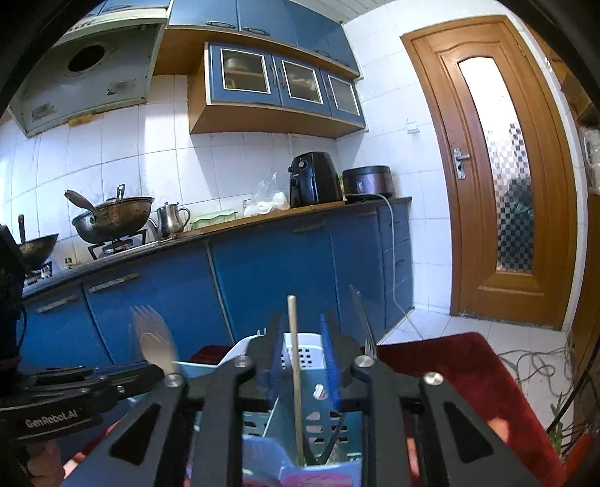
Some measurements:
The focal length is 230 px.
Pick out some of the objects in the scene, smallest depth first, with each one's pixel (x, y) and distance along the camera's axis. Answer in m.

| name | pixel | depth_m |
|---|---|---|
| gas stove | [112, 247] | 0.585 |
| silver metal kettle | [169, 223] | 0.853 |
| wooden door | [354, 238] | 1.002 |
| wooden door | [302, 87] | 1.006 |
| white plastic bag | [268, 197] | 1.028 |
| black air fryer | [314, 179] | 1.062 |
| rice cooker | [358, 182] | 1.274 |

